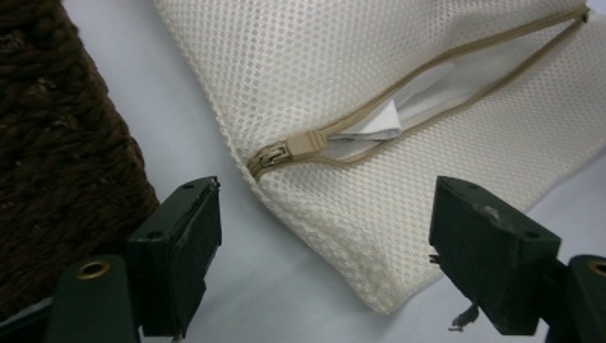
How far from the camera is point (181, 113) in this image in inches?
6.94

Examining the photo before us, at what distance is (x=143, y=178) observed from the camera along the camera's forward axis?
106mm

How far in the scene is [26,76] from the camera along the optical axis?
0.214 ft

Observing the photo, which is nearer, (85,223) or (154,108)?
(85,223)

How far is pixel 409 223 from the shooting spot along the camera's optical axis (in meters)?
0.15

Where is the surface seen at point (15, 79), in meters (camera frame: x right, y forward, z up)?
(-0.057, 0.065, 0.018)

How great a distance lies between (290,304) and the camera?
12.6 centimetres

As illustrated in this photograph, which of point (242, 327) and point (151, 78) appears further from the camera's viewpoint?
point (151, 78)

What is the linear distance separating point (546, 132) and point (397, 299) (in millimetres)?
149

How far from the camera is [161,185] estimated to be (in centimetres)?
14.7

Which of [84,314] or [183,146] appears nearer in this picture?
[84,314]

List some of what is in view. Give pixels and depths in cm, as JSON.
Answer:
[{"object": "white slip", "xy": [377, 125], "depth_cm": 15.7}]

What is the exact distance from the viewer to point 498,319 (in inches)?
2.59

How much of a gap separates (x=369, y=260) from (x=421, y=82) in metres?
0.11

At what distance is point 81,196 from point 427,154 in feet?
0.50

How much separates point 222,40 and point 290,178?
6.7 centimetres

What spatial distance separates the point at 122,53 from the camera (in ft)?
0.65

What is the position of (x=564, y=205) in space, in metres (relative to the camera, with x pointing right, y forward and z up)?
(0.143, 0.180, -0.019)
